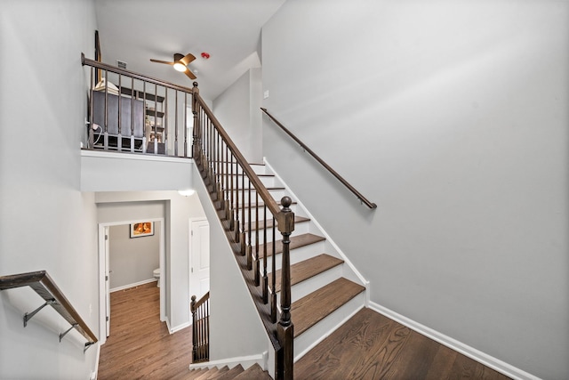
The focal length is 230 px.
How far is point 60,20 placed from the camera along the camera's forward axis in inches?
53.2

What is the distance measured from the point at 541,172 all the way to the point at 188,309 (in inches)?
201

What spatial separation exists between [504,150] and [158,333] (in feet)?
17.2

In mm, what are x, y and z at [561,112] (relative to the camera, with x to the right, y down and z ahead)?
(1491, -416, 1240)

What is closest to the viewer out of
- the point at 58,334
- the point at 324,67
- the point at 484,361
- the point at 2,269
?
the point at 2,269

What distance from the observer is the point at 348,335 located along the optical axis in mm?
1721

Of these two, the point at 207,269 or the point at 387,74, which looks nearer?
the point at 387,74

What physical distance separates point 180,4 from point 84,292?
3.75 m

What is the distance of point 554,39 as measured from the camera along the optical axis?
126cm

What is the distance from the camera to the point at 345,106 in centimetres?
232

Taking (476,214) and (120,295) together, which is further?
(120,295)

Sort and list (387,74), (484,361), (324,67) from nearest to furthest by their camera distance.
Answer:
(484,361) → (387,74) → (324,67)

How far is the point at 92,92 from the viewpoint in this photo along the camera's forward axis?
237 centimetres

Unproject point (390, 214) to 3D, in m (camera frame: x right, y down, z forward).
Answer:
(0.91, 0.21, 1.97)

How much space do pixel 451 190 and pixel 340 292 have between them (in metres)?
1.18

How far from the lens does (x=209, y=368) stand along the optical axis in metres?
2.24

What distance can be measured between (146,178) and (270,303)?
1776mm

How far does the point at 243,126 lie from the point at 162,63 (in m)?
1.95

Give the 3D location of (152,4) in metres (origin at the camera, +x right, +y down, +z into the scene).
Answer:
(-1.86, -2.62, 3.25)

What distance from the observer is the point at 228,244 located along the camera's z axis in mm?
1951

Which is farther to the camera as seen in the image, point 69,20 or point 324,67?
point 324,67

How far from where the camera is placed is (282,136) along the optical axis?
3.10 meters

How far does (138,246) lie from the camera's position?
609cm
